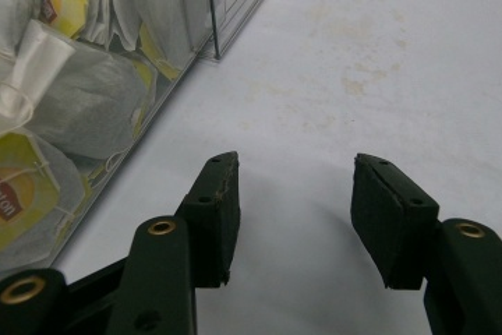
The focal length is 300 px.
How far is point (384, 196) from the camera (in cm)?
7.8
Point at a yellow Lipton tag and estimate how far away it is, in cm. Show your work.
Position in the image: (59, 16)
Endpoints: (41, 18), (85, 18)
Apparent size = 85 - 41 = 44 px
Actual size ~ 1.2 cm
Depth = focal length * actual size / apparent size = 300 * 1.2 / 44 = 8.2 cm
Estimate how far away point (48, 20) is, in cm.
9.0
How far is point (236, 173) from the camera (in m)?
0.095
